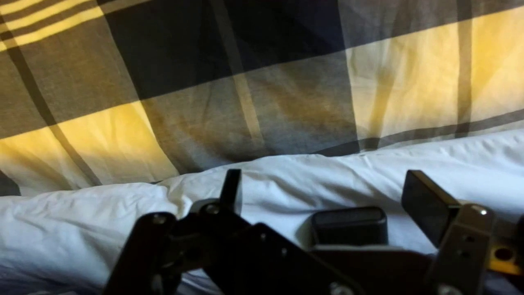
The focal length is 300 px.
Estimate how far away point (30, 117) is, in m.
0.238
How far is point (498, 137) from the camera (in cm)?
22.0
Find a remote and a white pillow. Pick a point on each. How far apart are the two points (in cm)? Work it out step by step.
Remote: pixel (350, 227), depth ≈ 20.8 cm
White pillow: pixel (102, 229), depth ≈ 21.6 cm
Offset across the image ≈ 17.6 cm
Depth offset = 21.6 - 20.8 = 0.8 cm
Total distance = sqrt(offset across the image^2 + depth offset^2) = sqrt(17.6^2 + 0.8^2) = 17.6 cm
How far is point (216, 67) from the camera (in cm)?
21.6
